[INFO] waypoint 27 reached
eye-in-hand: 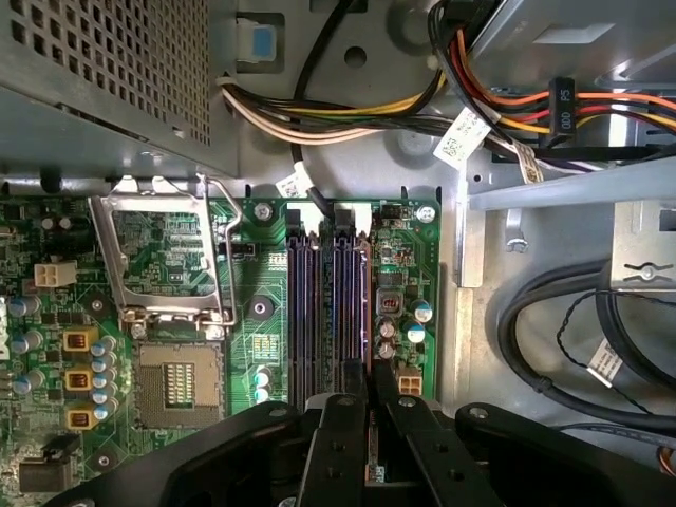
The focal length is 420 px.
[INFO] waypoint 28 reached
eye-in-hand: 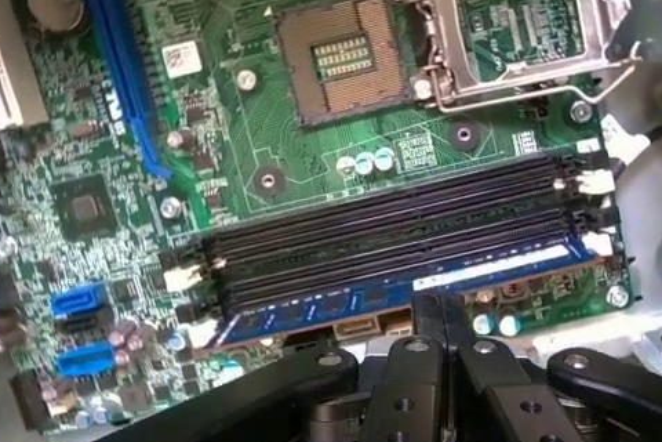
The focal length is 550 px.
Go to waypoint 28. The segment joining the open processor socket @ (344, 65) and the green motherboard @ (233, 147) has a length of 2 inches.
